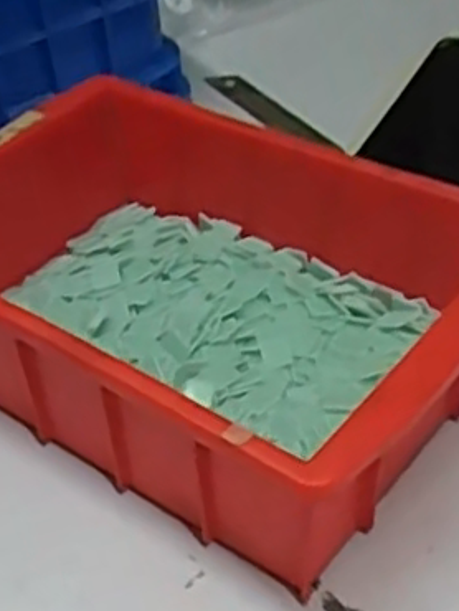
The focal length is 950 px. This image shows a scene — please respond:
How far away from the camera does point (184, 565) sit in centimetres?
28.5

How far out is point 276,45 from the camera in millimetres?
546

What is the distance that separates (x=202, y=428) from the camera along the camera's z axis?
0.809ft

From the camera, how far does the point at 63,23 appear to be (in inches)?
16.64

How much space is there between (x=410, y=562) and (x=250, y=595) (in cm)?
4.9

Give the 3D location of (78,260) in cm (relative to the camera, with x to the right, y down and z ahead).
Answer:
(-6.2, -1.8, 38.6)

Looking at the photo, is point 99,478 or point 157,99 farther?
point 157,99

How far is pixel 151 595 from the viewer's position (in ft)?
0.909

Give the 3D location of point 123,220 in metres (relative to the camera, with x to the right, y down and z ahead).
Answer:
(-0.046, -0.036, 0.405)

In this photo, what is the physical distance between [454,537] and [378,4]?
0.377 m

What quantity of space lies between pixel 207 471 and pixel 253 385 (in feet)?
0.233

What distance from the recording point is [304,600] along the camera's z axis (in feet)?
0.902

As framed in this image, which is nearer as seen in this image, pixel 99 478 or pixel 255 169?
pixel 99 478

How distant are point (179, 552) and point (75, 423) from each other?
0.053 m

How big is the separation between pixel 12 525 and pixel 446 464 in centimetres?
14.3

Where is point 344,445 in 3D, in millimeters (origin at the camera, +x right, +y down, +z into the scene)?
(29, 35, 239)

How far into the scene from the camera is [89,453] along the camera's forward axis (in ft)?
1.008

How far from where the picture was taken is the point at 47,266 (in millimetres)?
389

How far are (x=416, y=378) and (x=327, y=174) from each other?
10.9 cm

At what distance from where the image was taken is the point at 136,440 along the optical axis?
27.8cm
